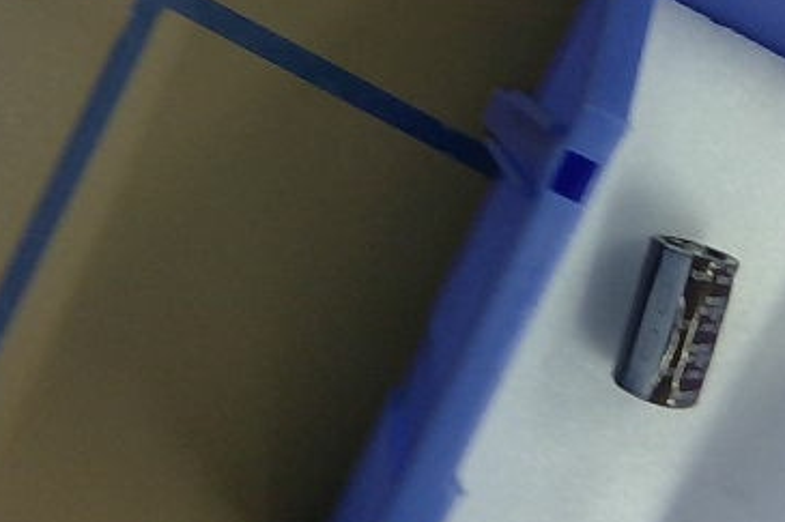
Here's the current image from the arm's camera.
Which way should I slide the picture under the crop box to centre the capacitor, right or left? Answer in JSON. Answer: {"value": "left"}
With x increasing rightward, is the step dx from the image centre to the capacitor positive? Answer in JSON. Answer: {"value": "yes"}
